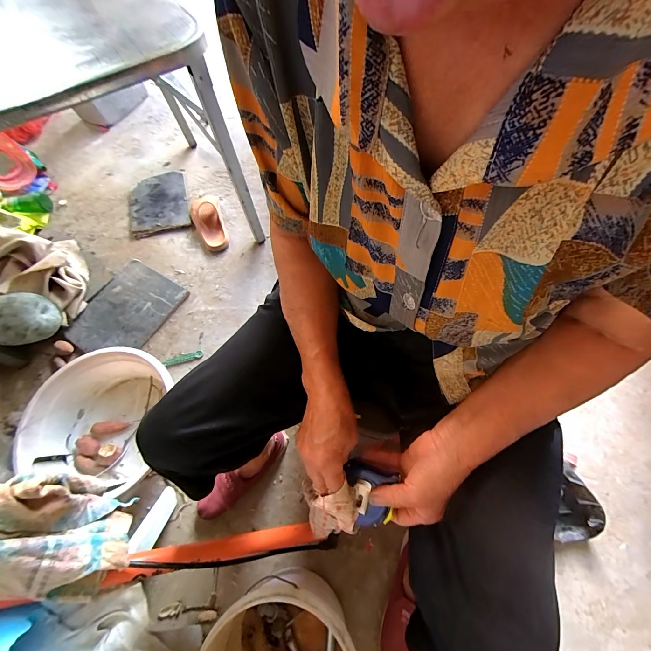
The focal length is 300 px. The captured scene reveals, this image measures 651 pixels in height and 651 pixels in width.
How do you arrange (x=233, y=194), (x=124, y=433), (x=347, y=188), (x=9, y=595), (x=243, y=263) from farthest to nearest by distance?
1. (x=233, y=194)
2. (x=243, y=263)
3. (x=124, y=433)
4. (x=9, y=595)
5. (x=347, y=188)

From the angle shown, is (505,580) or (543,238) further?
(505,580)

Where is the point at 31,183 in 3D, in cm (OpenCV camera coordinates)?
(-112.4, -54.6, 113.8)

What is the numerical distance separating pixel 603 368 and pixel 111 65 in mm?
733

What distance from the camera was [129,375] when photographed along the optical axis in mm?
785

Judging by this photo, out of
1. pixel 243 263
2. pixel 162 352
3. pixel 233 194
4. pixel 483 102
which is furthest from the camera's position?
pixel 233 194

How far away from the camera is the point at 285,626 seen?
0.567 m

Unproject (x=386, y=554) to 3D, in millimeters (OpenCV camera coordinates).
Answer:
(130, 490, 635)

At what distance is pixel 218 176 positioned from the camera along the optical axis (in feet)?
3.755

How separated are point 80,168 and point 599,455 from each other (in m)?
1.934

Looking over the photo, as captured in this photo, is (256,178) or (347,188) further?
(256,178)

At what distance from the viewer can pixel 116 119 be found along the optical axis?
1270 mm

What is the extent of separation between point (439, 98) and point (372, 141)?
3.8 cm

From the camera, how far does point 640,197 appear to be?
0.500ft

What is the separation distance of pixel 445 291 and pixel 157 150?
144.7 cm

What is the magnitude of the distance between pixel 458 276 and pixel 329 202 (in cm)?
12.1

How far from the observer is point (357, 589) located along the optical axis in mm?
612

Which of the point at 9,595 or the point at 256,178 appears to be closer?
the point at 9,595

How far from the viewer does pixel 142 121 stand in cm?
132.0

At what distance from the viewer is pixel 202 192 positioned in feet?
3.585

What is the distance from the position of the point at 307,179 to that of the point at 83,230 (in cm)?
117.0

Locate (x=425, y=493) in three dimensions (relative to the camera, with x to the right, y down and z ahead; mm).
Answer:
(102, 171, 303)

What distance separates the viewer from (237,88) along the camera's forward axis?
234mm
